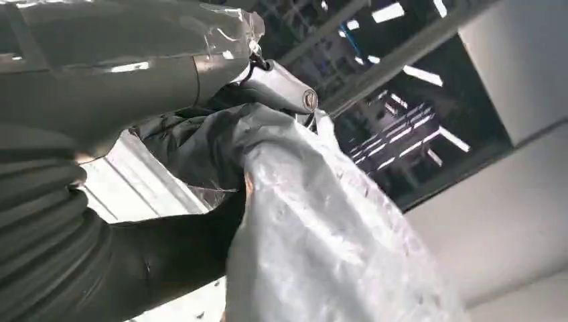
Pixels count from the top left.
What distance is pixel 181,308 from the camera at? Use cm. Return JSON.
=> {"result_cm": 23.2}
